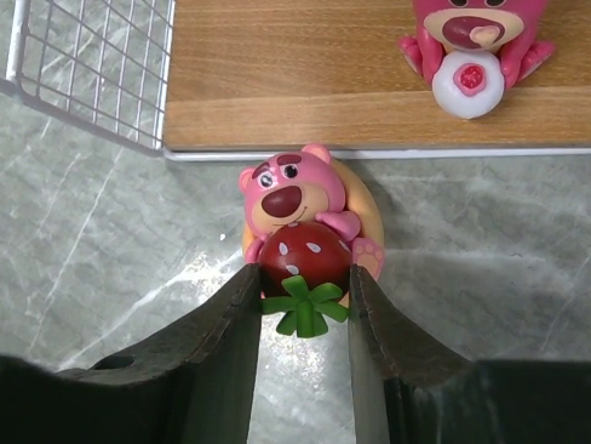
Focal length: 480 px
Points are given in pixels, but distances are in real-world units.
The distance from point x=279, y=351 to point x=386, y=204 is 11 cm.
Point x=346, y=17 lies at roughly 19 cm from the camera.
Seen from the camera, point x=560, y=103 lies at a depth of 16 cm.
The picture puts point x=439, y=181 at a depth of 18 cm.
Weighing point x=92, y=295 against point x=386, y=204 for camera distance, the nearer is point x=386, y=204.
